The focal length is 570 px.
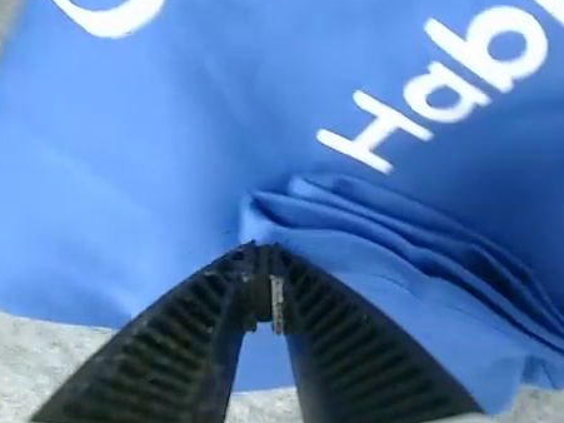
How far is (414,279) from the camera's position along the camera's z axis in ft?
0.481

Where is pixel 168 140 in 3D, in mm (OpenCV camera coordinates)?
(-27, -17, 135)

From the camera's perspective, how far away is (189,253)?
0.502 ft

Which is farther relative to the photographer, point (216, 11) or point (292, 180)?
point (292, 180)

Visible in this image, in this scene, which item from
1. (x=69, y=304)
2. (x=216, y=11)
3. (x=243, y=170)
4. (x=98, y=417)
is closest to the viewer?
(x=98, y=417)

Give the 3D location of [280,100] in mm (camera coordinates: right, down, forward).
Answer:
(0, -26, 133)

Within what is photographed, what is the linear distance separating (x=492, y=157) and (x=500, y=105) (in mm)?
13

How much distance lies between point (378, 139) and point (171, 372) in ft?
0.237

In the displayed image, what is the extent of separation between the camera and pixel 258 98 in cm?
13.3

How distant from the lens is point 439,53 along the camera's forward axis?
12.1 cm

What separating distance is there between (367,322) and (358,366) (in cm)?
1.1

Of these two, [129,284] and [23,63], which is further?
[129,284]

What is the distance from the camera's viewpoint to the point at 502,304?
0.482ft

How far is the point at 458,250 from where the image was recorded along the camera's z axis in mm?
145

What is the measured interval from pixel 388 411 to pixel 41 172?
101 millimetres

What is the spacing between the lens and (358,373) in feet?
0.312

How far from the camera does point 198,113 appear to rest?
132mm

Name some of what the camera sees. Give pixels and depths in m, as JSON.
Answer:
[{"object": "blue shirt", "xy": [287, 83], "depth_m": 0.130}]
